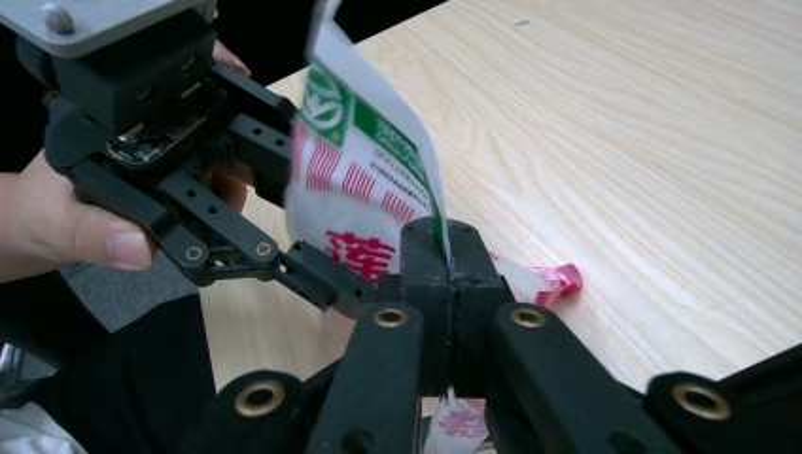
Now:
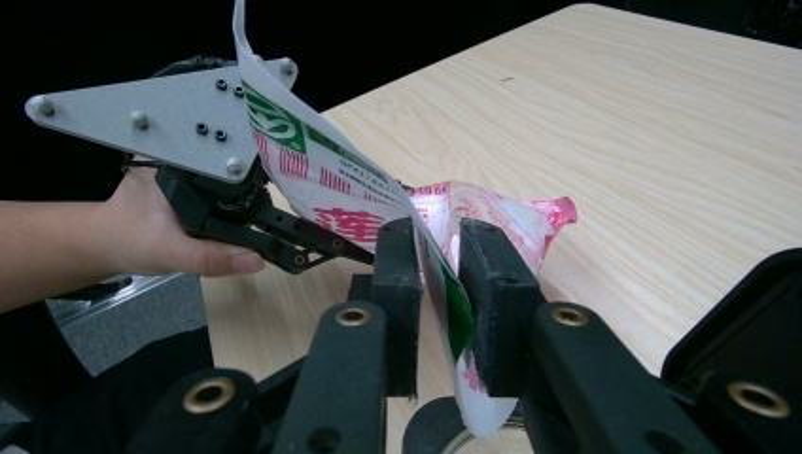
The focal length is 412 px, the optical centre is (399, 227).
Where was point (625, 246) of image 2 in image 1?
[644, 224]
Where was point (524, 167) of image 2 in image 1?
[537, 129]
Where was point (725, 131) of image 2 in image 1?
[771, 88]
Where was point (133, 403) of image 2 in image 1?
[132, 371]
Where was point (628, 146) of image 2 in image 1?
[656, 106]
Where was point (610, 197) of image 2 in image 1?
[631, 166]
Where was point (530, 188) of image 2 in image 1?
[542, 153]
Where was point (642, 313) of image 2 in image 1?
[658, 301]
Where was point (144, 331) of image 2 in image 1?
[155, 280]
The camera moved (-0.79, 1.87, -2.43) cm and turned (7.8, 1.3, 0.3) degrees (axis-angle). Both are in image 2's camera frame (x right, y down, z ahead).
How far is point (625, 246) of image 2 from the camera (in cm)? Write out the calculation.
In image 1: (644, 224)
Lens distortion: small
Corrected for the turn = (644, 224) rotated by (-7.8, -1.3, -0.3) degrees = (634, 279)
Shift in y = 279 - 246 = 33 px
Pixels from centre = 279 - 227 = 52 px
Depth = (focal length · move down - pixels from centre · move ahead) / shift = (412 · 1.87 - 52 · (-2.43)) / 33 = (770.44 - (-126.36)) / 33 = 896.8 / 33 = 27.2 cm
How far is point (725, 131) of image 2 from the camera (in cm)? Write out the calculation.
In image 1: (771, 88)
Lens distortion: small
Corrected for the turn = (771, 88) rotated by (-7.8, -1.3, -0.3) degrees = (741, 148)
Shift in y = 148 - 131 = 17 px
Pixels from centre = 148 - 227 = -79 px
Depth = (focal length · move down - pixels from centre · move ahead) / shift = (412 · 1.87 - (-79) · (-2.43)) / 17 = (770.44 - 191.97) / 17 = 578.47 / 17 = 34.0 cm
